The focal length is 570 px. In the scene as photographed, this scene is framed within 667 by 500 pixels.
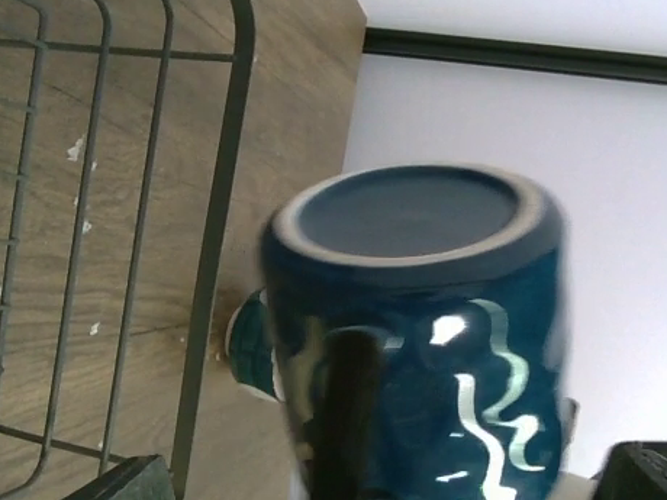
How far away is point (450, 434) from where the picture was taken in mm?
129

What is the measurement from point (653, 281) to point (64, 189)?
71.1cm

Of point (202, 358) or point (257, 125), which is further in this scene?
point (257, 125)

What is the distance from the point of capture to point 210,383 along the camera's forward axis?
0.534 metres

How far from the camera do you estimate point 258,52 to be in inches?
20.58

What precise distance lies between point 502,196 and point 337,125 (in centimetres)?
62.5

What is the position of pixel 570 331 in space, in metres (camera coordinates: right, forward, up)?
(0.331, 0.760, -0.113)

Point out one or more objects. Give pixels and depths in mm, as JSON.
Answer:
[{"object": "dish rack", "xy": [226, 187], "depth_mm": 260}, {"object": "dark blue mug", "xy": [419, 361], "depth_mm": 121}]

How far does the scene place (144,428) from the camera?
17.35 inches

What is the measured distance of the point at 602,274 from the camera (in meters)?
0.751

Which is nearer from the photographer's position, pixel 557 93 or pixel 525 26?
pixel 525 26

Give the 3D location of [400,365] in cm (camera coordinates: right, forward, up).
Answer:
(1.5, 12.2, -2.5)

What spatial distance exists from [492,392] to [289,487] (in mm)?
757

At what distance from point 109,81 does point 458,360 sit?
304mm

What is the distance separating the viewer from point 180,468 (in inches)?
10.52

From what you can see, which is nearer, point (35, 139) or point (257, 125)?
point (35, 139)

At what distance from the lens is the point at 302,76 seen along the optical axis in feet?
2.035

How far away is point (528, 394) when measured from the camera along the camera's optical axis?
132 mm
